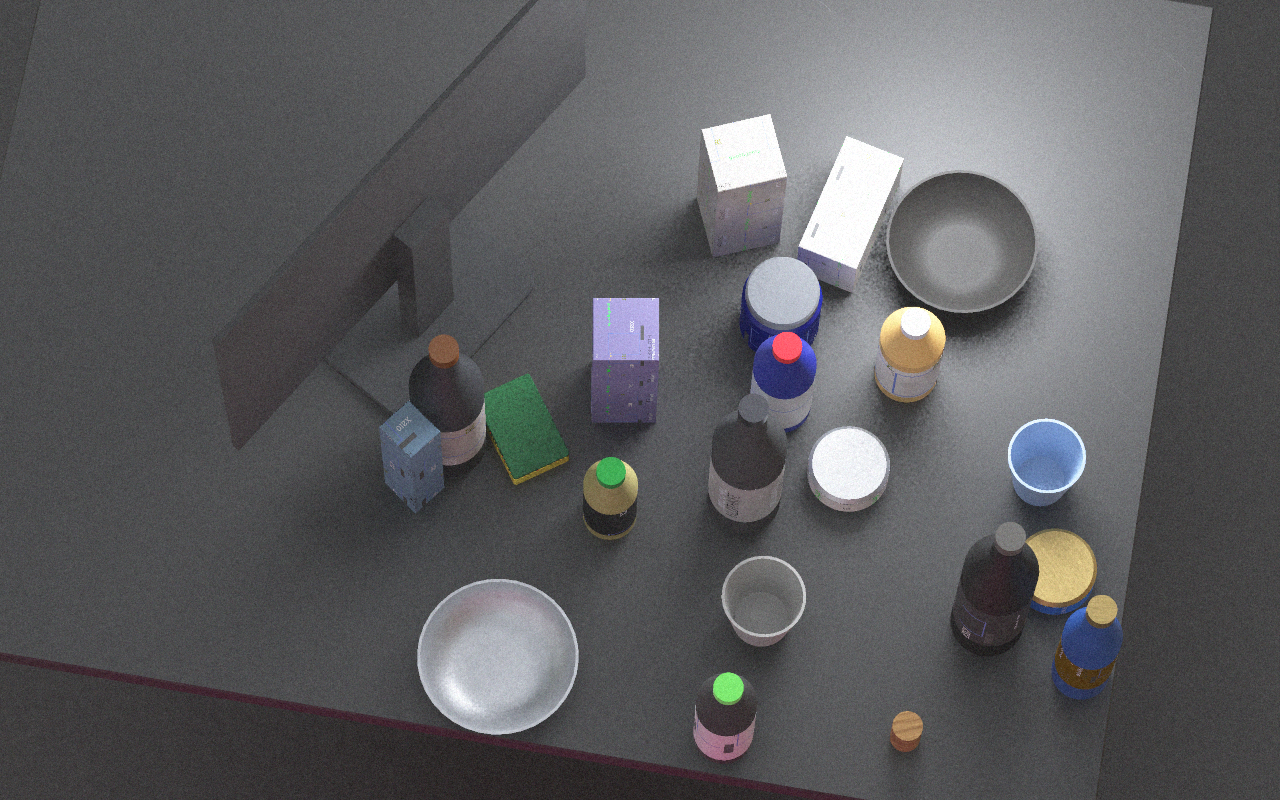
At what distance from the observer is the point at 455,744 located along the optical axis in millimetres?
6296

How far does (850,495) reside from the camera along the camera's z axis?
5417 millimetres

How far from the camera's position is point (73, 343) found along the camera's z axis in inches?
216.33

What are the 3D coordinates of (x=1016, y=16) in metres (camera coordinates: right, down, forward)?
(0.404, -0.412, 5.626)

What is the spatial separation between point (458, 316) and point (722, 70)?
1.305ft

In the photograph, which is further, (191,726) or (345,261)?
(191,726)

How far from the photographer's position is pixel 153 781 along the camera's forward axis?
6277 mm

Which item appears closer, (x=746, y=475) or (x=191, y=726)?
(x=746, y=475)

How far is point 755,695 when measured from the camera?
524.8cm

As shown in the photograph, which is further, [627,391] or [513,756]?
[513,756]

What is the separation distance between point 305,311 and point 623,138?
0.546 metres

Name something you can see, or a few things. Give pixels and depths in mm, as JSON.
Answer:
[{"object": "bowl", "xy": [962, 241], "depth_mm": 5540}]

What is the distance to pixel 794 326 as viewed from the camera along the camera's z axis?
5.408 meters

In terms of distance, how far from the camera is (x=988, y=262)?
18.154 feet

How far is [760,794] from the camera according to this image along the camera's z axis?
628.2 centimetres

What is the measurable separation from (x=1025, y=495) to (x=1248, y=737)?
100.2cm

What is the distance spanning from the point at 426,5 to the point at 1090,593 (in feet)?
3.134

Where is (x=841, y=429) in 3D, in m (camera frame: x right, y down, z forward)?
(0.209, 0.031, 5.440)
